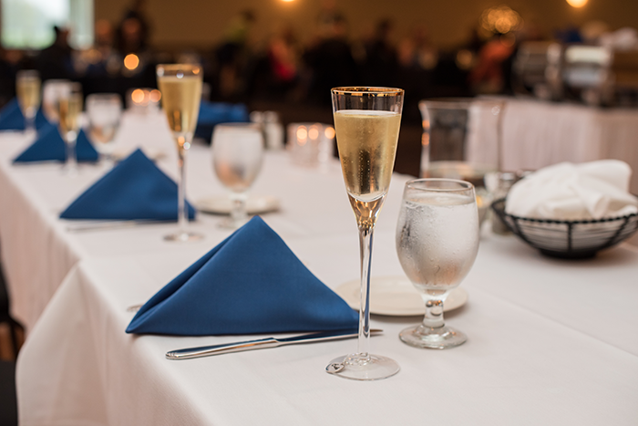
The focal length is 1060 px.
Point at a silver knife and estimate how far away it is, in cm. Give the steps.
Location: (262, 343)
Opposite edges: (166, 356), (381, 330)
Span in the image = √((381 - 166)² + (356 - 330)²) = 217 px
Real span ≈ 19.5 cm
Depth = focal length × real span / span in the image = 1060 × 19.5 / 217 = 95.3 cm
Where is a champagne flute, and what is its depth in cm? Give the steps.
Location: (367, 197)
Opposite edges: (365, 378), (367, 88)
Span in the image = √((367 - 365)² + (378 - 88)²) = 290 px
Real span ≈ 24.2 cm
Depth = focal length × real span / span in the image = 1060 × 24.2 / 290 = 88.5 cm
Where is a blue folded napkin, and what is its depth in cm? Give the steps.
Location: (245, 293)
Opposite edges: (138, 311), (336, 295)
Span in the image = √((336 - 138)² + (311 - 295)²) = 199 px
Real span ≈ 18.8 cm
Depth = focal length × real span / span in the image = 1060 × 18.8 / 199 = 100.1 cm
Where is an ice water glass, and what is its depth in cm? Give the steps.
Location: (437, 252)
Opposite edges: (431, 347), (440, 179)
Span in the image = √((440 - 431)² + (347 - 179)²) = 168 px
Real span ≈ 14.9 cm
Depth = focal length × real span / span in the image = 1060 × 14.9 / 168 = 94.0 cm
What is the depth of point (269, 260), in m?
1.020
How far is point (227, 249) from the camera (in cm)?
102.1
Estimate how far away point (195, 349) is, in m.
0.942
